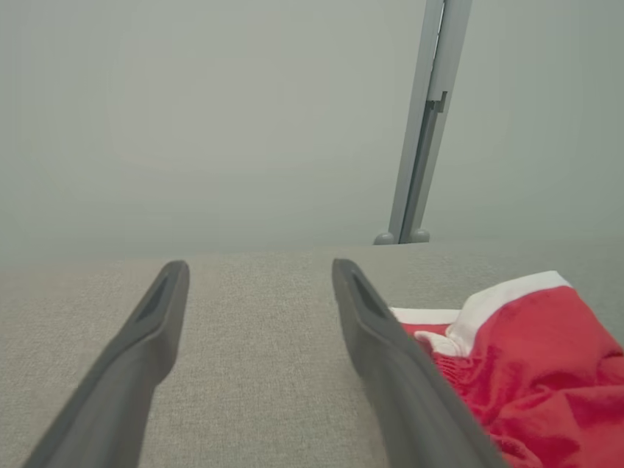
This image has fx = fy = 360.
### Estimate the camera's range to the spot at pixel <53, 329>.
0.265 meters

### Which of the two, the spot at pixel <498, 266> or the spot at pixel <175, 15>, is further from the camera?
The spot at pixel <175, 15>

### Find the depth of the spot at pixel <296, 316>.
0.296 meters

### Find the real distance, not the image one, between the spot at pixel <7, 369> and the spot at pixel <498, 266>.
0.454 meters

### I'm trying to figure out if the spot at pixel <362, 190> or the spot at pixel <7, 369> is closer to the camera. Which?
The spot at pixel <7, 369>

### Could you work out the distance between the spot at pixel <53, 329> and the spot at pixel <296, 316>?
0.200 meters

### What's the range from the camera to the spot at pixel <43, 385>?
0.214 meters

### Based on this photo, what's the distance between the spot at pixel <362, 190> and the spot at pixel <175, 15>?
0.426 meters

